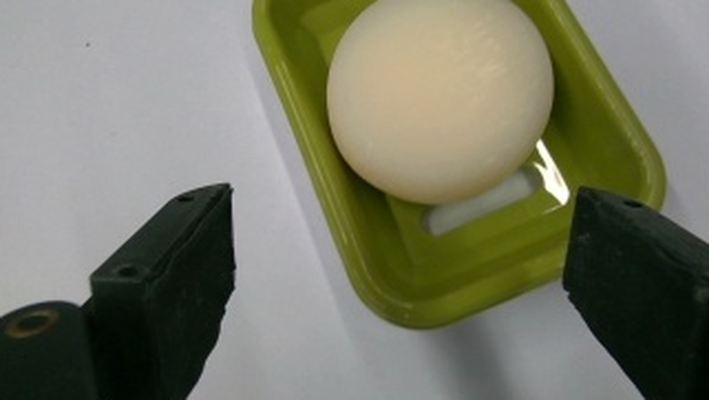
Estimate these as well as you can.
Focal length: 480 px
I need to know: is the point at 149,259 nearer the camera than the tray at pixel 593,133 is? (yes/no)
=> Yes
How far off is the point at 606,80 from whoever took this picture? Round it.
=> ~6 inches
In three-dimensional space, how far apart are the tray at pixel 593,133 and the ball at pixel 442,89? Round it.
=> ~2 inches
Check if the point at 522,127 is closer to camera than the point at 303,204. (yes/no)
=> Yes
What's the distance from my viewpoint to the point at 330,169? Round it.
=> ~6 inches
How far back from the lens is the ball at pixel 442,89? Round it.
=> ~5 inches
